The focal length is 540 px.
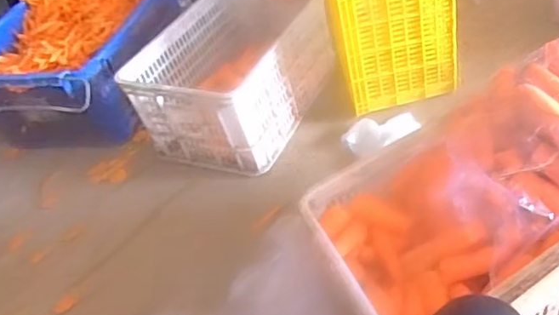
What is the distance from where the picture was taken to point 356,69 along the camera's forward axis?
141.5cm

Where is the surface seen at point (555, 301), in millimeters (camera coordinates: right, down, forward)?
(390, 206, 739)

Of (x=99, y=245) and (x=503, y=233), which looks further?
(x=99, y=245)

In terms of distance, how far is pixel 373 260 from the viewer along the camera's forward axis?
3.297 ft

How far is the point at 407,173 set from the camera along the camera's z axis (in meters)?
0.990

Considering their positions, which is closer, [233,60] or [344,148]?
[344,148]

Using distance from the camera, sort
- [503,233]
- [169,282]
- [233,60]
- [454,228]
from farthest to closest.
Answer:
[233,60]
[169,282]
[454,228]
[503,233]

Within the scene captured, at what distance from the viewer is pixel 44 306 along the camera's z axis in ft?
4.441

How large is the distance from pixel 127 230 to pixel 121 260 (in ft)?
0.252

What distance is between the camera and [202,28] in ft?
5.433

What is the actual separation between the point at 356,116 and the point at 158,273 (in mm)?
606

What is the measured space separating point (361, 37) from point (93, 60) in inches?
27.93

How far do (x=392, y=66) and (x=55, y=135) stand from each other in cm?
94.0

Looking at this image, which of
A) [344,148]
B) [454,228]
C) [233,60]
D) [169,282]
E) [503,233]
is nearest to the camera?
[503,233]

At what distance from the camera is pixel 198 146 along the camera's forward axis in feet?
4.905

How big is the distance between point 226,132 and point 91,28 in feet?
1.783

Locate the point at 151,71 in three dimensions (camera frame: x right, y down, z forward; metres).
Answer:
(-0.314, -0.227, 1.474)

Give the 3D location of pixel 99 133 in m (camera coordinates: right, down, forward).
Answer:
(-0.471, -0.079, 1.629)

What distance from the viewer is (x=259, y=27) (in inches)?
67.72

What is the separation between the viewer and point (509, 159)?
2.828 feet

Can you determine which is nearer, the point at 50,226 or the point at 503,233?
the point at 503,233

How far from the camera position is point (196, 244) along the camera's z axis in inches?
54.54

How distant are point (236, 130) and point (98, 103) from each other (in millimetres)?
429
